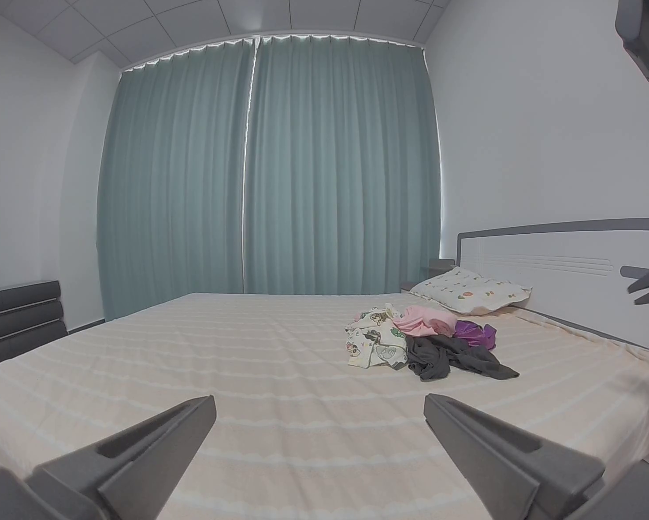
Along the optical axis, what's the offset from point column 391, row 455 to point column 278, row 96?
5.2 feet.
Where along the depth axis is point column 265, row 260, counting from the camera?
6.1 feet.
How far away from the viewer does point column 338, row 191 sit?
6.2 feet.
I'd like the distance from the camera to point column 429, row 186.
6.3 feet.
